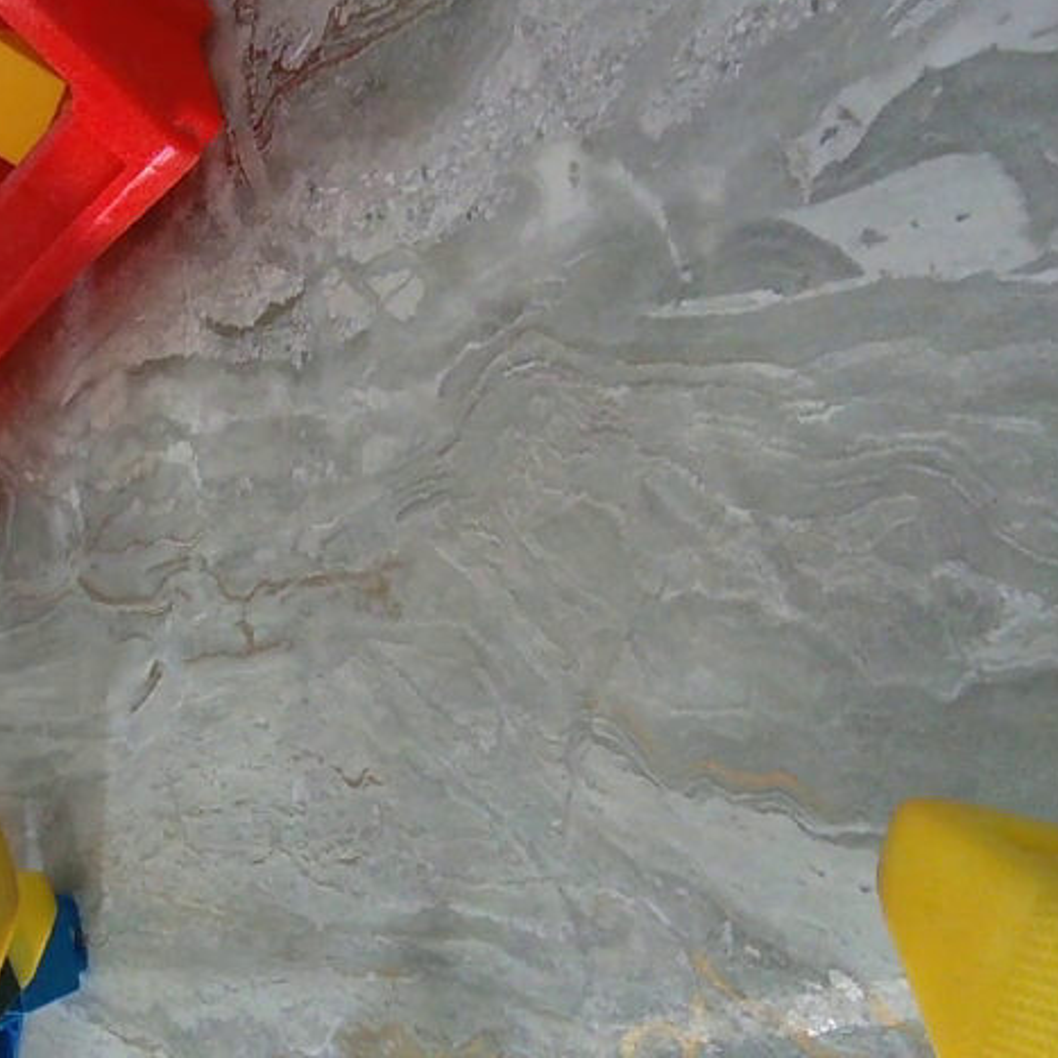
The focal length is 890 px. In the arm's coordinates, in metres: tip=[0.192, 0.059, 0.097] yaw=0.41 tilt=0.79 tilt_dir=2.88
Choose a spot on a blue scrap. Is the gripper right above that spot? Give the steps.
Blue scrap: at (55, 968)
Spot straight below the gripper: (742, 710)
Offset right in the picture ≈ -0.230 m
Offset up in the picture ≈ -0.110 m
Picture right, in the arm's axes = (cos(yaw), sin(yaw)) = (cos(0.41), sin(0.41)) = (0.917, 0.399)
Picture up, in the arm's axes = (-sin(yaw), cos(yaw)) = (-0.399, 0.917)
Move = offset right × picture right + offset up × picture up = -0.230 × (0.917, 0.399) + (-0.110) × (-0.399, 0.917) = (-0.167, -0.193) m
New position = tip + move = (0.192, 0.059) + (-0.167, -0.193) = (0.025, -0.134) m
Distance to move = √((-0.167)² + (-0.193)²) = 0.255 m
Lined up (within 0.02 m)? 0.255 ≥ 0.02, so no
